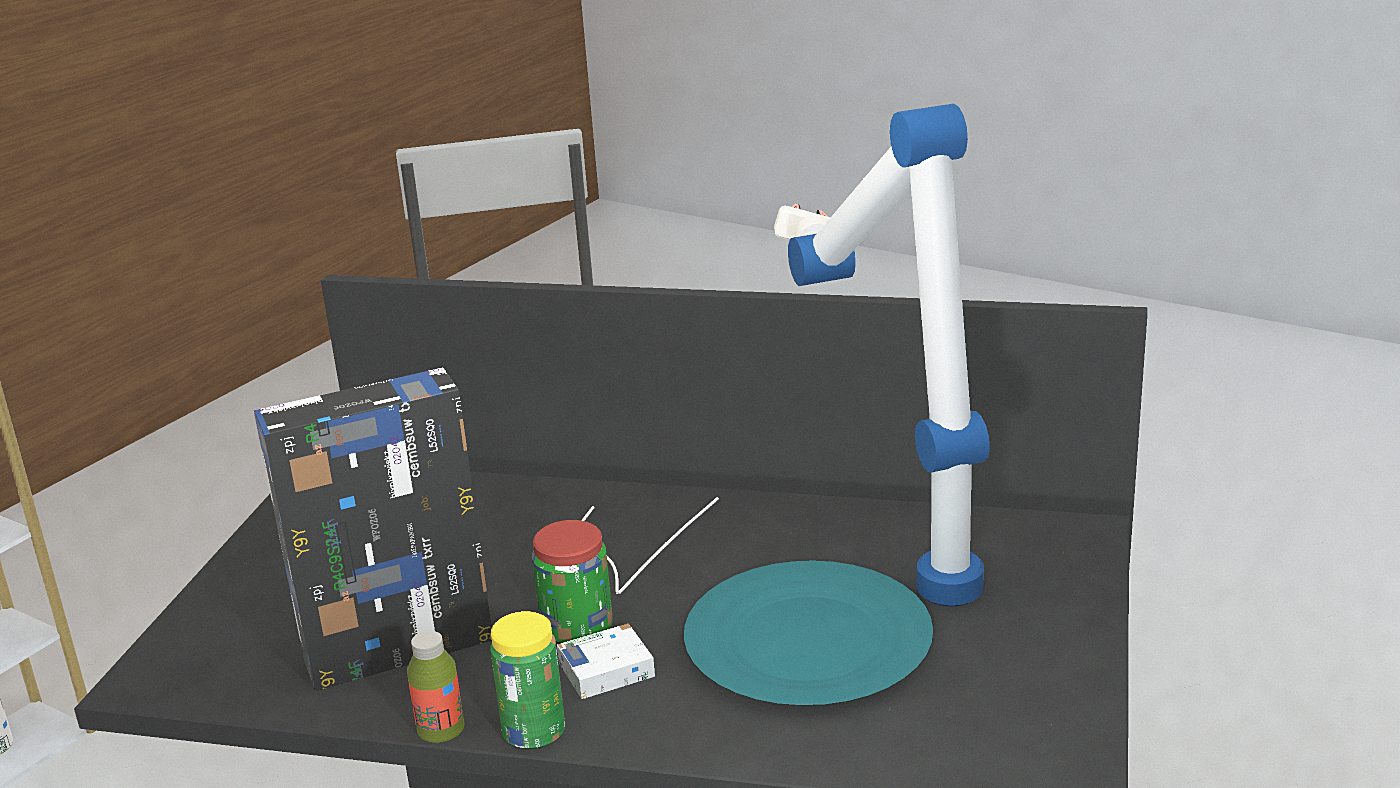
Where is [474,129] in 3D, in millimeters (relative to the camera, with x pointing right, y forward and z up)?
(-716, 5185, 840)

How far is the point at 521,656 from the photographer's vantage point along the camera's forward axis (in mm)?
1549

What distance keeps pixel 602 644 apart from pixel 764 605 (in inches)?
7.67

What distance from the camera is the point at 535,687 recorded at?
1564 mm

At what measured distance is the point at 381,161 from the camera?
4.869m

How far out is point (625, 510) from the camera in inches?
78.79

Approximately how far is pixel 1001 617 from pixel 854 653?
0.173 metres

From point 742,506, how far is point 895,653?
364mm

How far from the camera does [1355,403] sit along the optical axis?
4.123 m

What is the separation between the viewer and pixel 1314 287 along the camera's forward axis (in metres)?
4.477

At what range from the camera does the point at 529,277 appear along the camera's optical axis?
5190 millimetres

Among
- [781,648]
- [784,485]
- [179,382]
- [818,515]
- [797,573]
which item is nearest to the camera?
[781,648]

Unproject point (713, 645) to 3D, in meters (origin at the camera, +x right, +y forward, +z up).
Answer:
(0.014, 1.720, -0.265)

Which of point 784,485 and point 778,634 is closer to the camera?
point 778,634

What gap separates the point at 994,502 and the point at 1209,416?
2165mm

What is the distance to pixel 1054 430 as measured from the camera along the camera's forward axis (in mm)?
2070

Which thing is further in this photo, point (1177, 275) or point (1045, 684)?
point (1177, 275)

